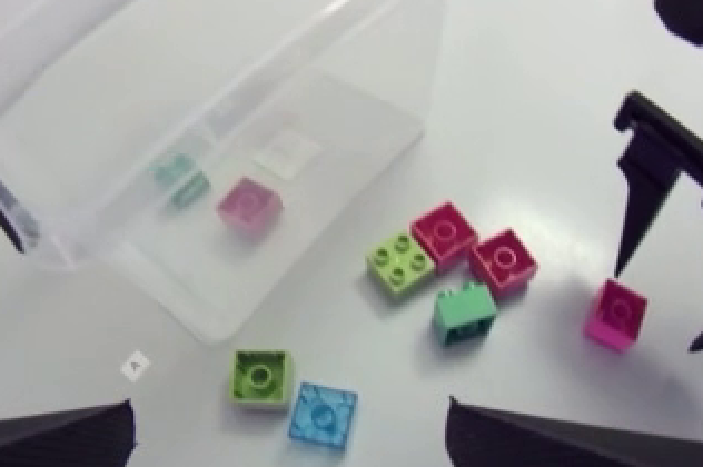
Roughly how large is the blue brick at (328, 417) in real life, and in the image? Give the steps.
Real size ≈ 3.0 cm
Opposite edges: (295, 410), (350, 422)
Apparent size = √((350 − 295)² + (422 − 410)²) = 56 px
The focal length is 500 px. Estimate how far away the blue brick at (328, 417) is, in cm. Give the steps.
Depth = focal length × real size / apparent size = 500 × 3.0 / 56 = 26.8 cm
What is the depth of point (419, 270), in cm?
29.4
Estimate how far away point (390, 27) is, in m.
0.234
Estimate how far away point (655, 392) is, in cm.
24.7
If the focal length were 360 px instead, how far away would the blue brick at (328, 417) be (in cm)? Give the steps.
Depth = focal length × real size / apparent size = 360 × 3.0 / 56 = 19.3 cm
